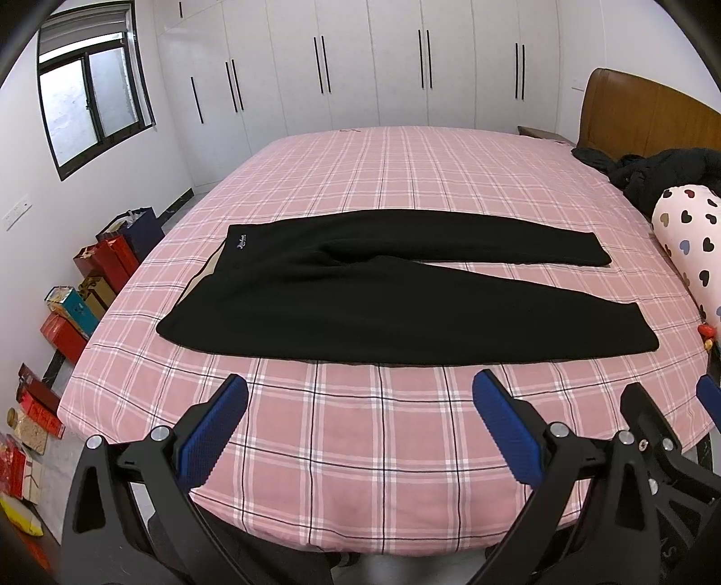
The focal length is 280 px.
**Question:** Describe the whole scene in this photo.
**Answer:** A pair of black pants lies flat on a bed with pink plaid bedding in a white room. Tall white cupboards line the far wall, and assorted bags and boxes sit on the floor at the left below a window. Black robotic grippers with blue pads reach in from the bottom of the view.

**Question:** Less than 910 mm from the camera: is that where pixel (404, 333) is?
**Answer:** Yes.

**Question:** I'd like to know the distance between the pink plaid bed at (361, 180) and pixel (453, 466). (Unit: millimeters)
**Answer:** Approx. 782 mm.

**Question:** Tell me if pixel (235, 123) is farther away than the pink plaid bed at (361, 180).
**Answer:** Yes.

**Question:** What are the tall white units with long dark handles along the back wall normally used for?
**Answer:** Storing clothes and other belongings

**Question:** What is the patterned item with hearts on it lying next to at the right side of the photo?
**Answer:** It is next to a bunched-up piece of dark fabric.

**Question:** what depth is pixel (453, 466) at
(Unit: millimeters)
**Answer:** Approx. 278 mm.

